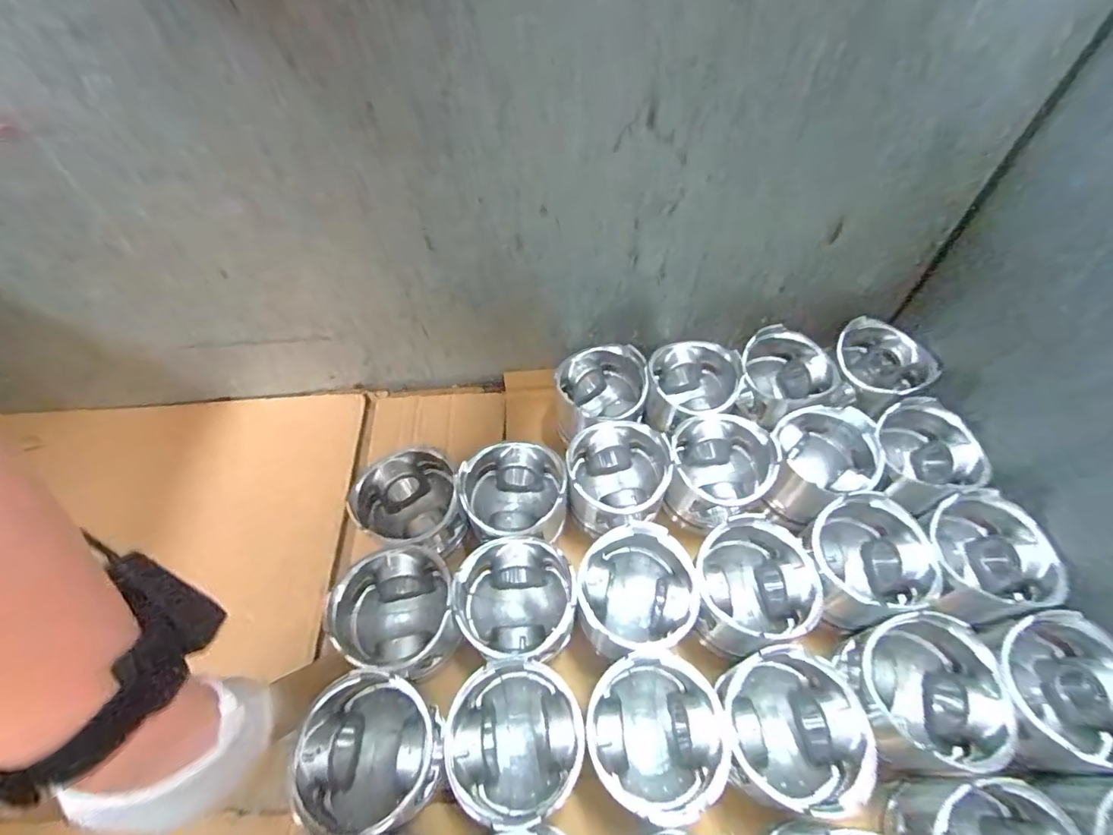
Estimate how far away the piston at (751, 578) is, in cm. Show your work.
Edge pixels: (744, 514), (744, 657)
Real size ≈ 11.5 cm
Apparent size = 657 - 514 = 143 px
Focal length ≈ 490 px
Depth = focal length × real size / apparent size = 490 × 11.5 / 143 = 39.4 cm
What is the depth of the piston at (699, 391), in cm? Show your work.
Edge pixels: (648, 387), (742, 387)
Real size ≈ 9.5 cm
Apparent size = 742 - 648 = 94 px
Depth = focal length × real size / apparent size = 490 × 9.5 / 94 = 49.5 cm
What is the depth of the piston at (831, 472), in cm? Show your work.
Edge pixels: (802, 408), (802, 529)
Real size ≈ 11.1 cm
Apparent size = 529 - 408 = 121 px
Depth = focal length × real size / apparent size = 490 × 11.1 / 121 = 45.0 cm
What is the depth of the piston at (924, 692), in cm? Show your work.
Edge pixels: (901, 614), (982, 776)
Real size ≈ 12.8 cm
Apparent size = √((982 - 901)² + (776 - 614)²) = 181 px
Depth = focal length × real size / apparent size = 490 × 12.8 / 181 = 34.7 cm
